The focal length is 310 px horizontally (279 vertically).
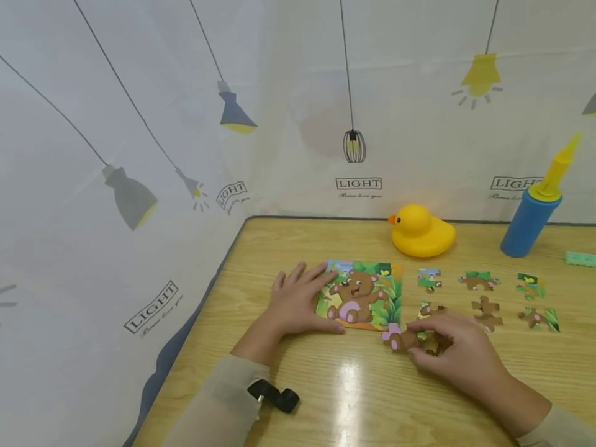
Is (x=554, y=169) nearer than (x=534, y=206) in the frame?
Yes

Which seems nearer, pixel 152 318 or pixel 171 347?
pixel 152 318

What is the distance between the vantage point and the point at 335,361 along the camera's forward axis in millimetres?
485

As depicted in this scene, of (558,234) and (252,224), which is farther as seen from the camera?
(252,224)

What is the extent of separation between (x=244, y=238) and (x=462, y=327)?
19.41 inches

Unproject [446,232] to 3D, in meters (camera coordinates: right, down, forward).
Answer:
(0.284, 0.020, 0.567)

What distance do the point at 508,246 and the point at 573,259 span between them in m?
0.108

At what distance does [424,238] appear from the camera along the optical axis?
567mm

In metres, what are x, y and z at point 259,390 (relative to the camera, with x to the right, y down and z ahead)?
(-0.051, 0.251, 0.429)

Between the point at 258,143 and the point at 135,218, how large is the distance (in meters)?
0.272

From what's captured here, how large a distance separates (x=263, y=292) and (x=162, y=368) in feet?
0.674

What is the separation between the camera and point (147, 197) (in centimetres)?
43.5

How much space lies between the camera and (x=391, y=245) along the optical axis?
1.999ft

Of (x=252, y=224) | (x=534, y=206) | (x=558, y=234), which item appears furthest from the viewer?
(x=252, y=224)

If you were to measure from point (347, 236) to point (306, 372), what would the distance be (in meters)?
0.299

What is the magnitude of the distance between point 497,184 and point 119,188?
0.596m

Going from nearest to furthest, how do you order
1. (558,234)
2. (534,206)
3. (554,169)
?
1. (554,169)
2. (534,206)
3. (558,234)

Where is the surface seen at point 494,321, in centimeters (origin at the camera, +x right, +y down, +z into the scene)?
(31.6, 17.4, 46.9)

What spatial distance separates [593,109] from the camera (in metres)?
0.408

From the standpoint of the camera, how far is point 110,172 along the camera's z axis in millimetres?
388

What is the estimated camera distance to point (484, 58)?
399 mm

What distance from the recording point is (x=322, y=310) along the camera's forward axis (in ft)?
1.798

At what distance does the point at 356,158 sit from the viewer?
0.572 metres
